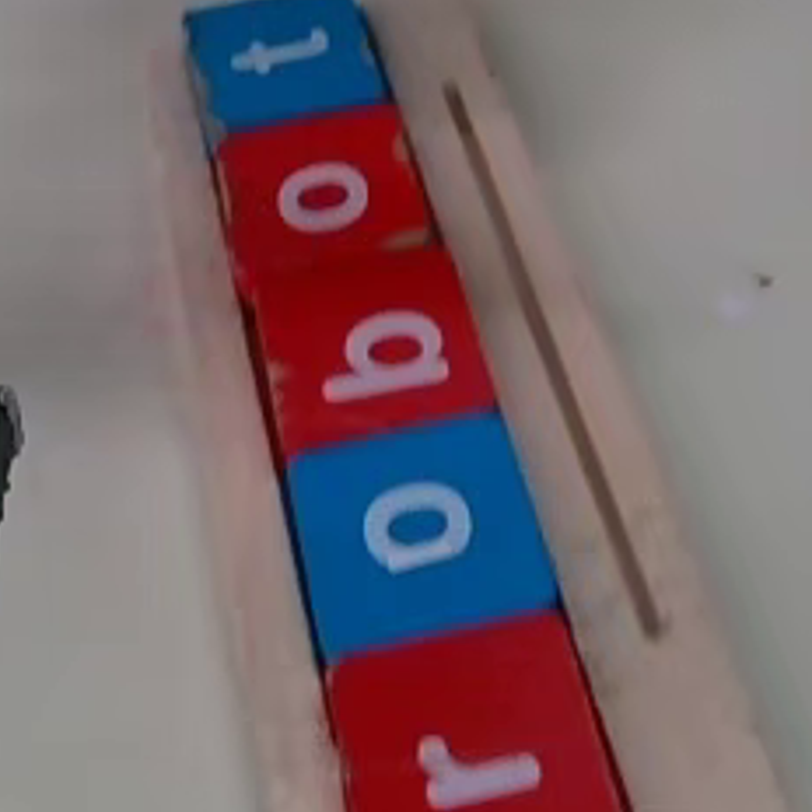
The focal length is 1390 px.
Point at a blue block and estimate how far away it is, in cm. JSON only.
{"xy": [418, 530], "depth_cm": 17.4}
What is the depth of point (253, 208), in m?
0.21
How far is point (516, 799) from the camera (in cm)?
15.4
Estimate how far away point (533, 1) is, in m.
0.25
